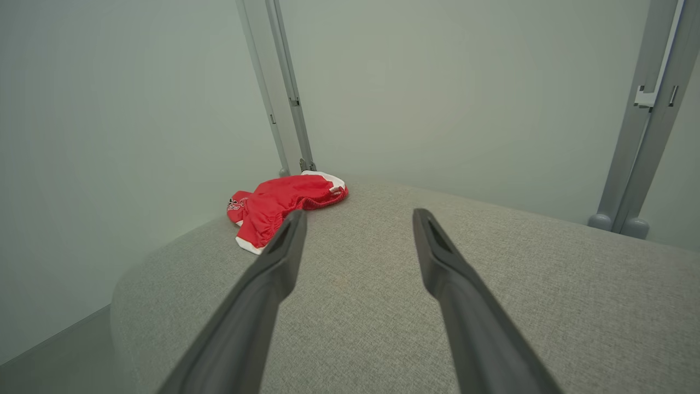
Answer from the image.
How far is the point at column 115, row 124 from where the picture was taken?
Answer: 55.7 cm.
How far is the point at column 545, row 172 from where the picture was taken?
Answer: 54.0 cm.
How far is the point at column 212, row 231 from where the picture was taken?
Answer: 42.8 cm.
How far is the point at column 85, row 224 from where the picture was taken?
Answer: 54.8 cm.
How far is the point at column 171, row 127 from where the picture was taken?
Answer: 63.9 cm.
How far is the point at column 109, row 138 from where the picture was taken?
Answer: 55.5 cm.
